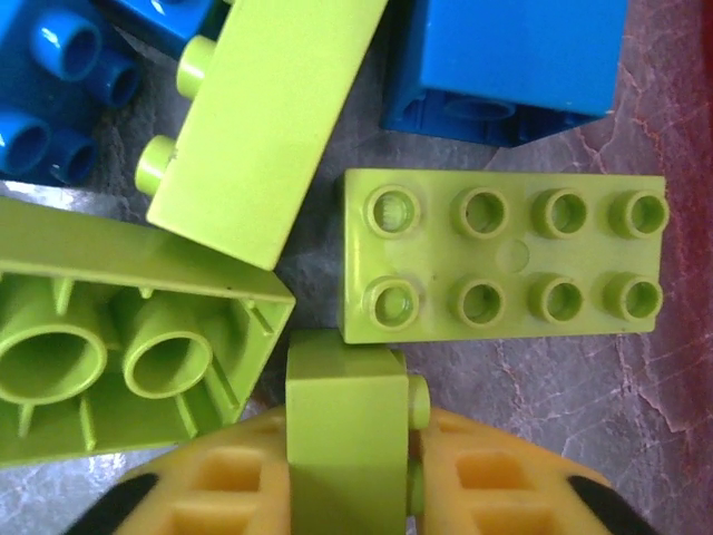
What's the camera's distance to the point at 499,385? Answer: 0.105 m
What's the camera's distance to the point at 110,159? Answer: 0.087 m
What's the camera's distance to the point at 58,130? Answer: 0.074 m
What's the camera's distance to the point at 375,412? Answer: 0.069 m
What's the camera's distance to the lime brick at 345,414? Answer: 0.068 m
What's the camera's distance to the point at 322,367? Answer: 0.072 m
